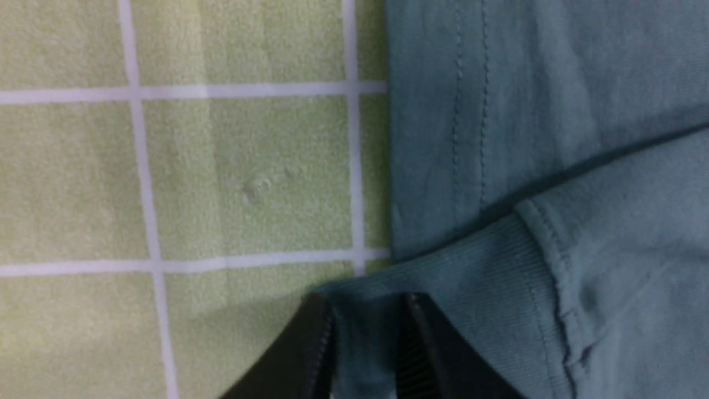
<question>what is distance of the spot at pixel (345,276) to the camera
Say it as you would aloud.</question>
<answer>One hundred twenty-two millimetres.</answer>
<question>depth of the spot at pixel (354,42)
Say it as you would aloud.</question>
<answer>One hundred eleven millimetres.</answer>
<question>distance camera the spot at pixel (248,303)
Say it as you would aloud.</question>
<answer>One hundred twenty-two millimetres.</answer>
<question>camera to the spot at pixel (536,300) distance pls
Say it as you would aloud.</question>
<answer>One hundred thirteen millimetres.</answer>
<question>From the spot at pixel (452,20), how far is the spot at pixel (354,42)? Say it as you would aloud.</question>
<answer>Twenty-two millimetres.</answer>
<question>Depth to the spot at pixel (447,57), please. Say it as you would aloud.</question>
<answer>One hundred eleven millimetres.</answer>
<question>How far is the spot at pixel (536,300) from the spot at pixel (345,276)? Say it as you would aloud.</question>
<answer>Forty-four millimetres.</answer>
<question>I'm wondering how far the spot at pixel (180,312) is from the spot at pixel (248,303). Say it as you would aloud.</question>
<answer>Sixteen millimetres.</answer>
